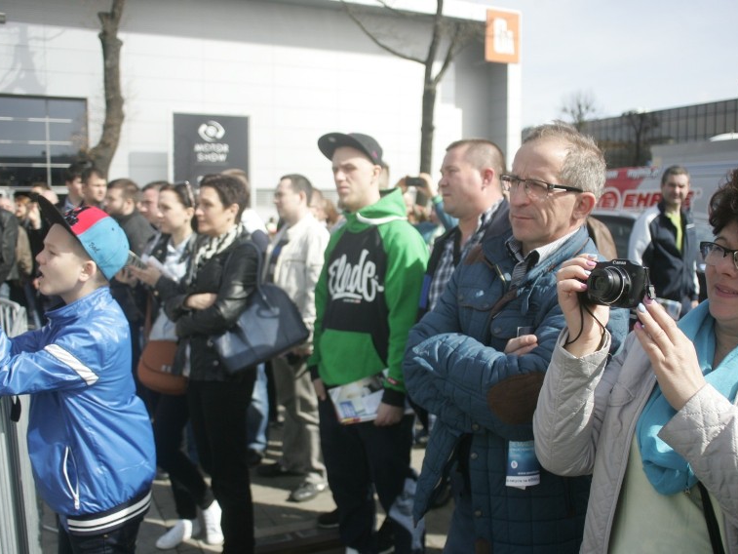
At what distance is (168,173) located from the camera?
19271 mm

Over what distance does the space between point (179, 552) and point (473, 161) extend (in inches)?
108

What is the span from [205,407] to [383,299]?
109 cm

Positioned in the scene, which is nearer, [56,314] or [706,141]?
[56,314]

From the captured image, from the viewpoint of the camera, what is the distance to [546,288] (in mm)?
2137

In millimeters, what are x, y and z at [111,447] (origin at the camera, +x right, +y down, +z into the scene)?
(-1000, 661, 2594)

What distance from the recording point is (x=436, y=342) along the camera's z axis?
2.24 metres

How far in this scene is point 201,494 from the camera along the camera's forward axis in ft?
12.8

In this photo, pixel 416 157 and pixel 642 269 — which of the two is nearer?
pixel 642 269

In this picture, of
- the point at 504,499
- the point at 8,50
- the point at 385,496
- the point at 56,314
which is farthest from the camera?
the point at 8,50

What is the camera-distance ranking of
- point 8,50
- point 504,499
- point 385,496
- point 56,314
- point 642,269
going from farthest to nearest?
point 8,50 > point 385,496 > point 56,314 > point 504,499 > point 642,269

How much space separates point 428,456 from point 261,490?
275 centimetres

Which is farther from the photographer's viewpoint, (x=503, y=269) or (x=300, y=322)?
(x=300, y=322)

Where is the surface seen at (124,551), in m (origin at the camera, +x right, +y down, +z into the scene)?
(-0.97, 1.09, 2.66)

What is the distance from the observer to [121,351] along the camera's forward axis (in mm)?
2658

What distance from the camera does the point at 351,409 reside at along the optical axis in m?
3.33

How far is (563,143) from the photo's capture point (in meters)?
2.16

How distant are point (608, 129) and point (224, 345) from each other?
38312mm

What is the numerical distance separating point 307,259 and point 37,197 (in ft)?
8.31

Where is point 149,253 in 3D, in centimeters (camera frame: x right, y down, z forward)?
(-164, -18, 498)

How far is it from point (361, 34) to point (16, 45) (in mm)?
9984

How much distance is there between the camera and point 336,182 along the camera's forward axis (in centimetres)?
371

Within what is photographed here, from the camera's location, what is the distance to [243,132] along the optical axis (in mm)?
18747
